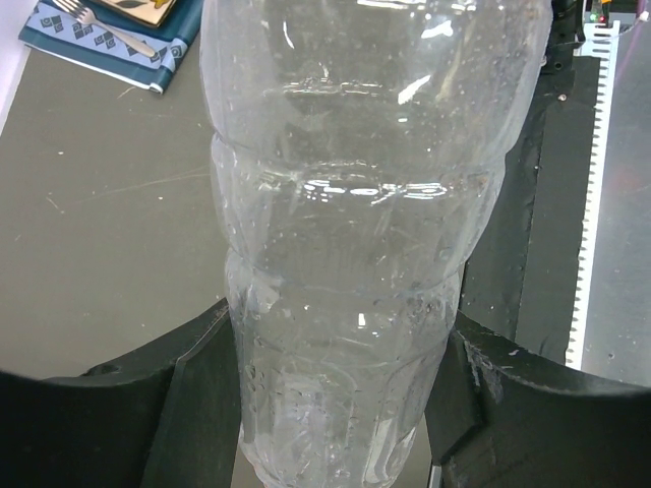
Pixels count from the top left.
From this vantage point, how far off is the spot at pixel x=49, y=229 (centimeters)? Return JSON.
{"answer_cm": 56.0}
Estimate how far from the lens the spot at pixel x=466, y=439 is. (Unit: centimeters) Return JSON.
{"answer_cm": 8.7}
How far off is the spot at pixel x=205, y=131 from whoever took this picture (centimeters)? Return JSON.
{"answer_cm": 54.3}
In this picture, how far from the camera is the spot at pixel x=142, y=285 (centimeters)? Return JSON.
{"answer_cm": 51.7}
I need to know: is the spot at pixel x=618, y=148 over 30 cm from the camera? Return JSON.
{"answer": true}
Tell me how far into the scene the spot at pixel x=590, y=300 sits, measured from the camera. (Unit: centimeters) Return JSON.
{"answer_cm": 41.8}
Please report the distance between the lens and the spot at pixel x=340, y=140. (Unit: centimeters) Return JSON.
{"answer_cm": 6.9}
